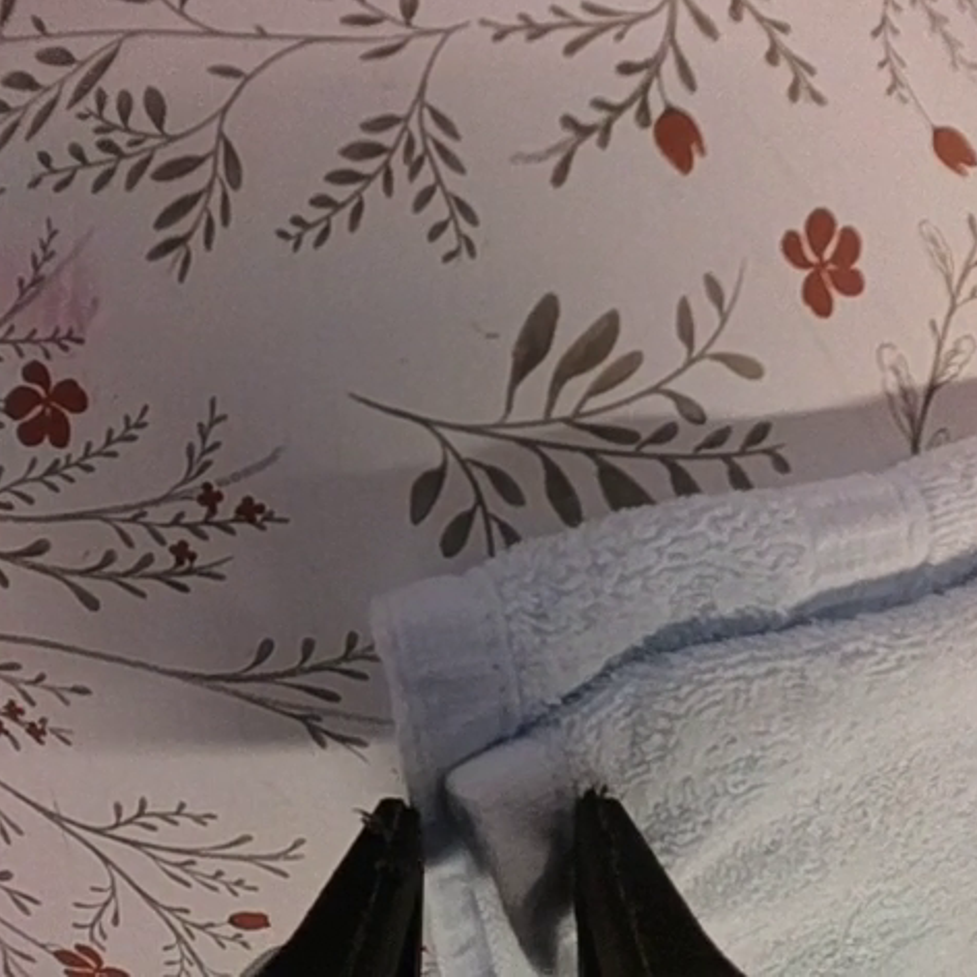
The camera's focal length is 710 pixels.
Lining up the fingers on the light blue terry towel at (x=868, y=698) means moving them 2 inches right and 0 inches up.
